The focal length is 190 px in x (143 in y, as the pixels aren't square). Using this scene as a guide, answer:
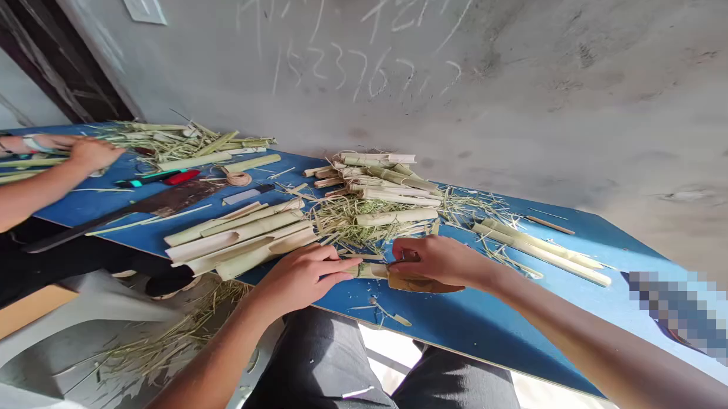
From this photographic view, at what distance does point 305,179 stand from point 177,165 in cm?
36.6

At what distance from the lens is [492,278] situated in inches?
9.04

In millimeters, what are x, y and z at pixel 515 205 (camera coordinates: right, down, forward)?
(497, 4, 656)

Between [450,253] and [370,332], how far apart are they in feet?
1.52

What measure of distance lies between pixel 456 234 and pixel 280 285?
0.40 metres

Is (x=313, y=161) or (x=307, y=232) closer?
(x=307, y=232)

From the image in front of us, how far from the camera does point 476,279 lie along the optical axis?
0.23 meters

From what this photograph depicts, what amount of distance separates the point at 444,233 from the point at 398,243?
0.677 feet

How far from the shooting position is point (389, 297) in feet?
0.96

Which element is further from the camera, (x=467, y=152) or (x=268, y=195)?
(x=467, y=152)

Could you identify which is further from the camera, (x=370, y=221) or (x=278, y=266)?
(x=370, y=221)

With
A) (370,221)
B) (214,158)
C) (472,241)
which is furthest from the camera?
(214,158)

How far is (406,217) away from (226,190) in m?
0.46

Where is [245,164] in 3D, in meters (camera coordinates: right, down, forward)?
(-0.370, -0.164, 0.553)

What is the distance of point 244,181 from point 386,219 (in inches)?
15.55

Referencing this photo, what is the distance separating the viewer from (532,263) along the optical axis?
42.2 cm

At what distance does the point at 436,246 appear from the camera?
260 mm

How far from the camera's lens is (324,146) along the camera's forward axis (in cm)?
70.6

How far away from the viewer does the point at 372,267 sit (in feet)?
1.04

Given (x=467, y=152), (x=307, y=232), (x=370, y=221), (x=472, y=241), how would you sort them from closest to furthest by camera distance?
1. (x=307, y=232)
2. (x=370, y=221)
3. (x=472, y=241)
4. (x=467, y=152)

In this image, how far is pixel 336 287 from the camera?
0.941ft

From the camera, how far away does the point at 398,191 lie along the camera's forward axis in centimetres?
51.7

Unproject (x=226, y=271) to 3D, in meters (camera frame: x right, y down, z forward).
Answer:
(-0.194, 0.125, 0.251)
